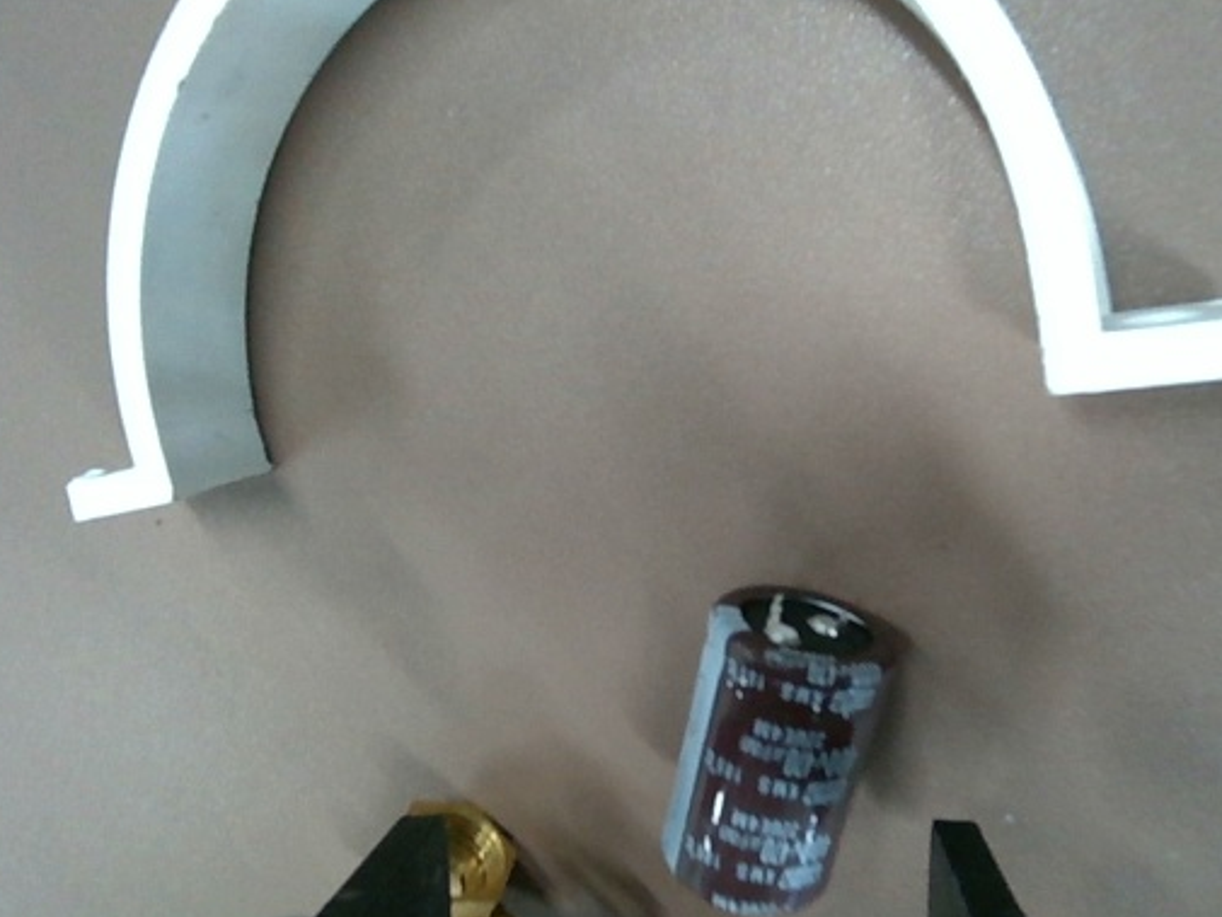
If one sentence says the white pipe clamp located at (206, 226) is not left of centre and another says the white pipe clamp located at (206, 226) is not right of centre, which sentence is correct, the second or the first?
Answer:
the second
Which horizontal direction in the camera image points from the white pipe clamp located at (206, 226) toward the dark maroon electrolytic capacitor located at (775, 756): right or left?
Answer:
right
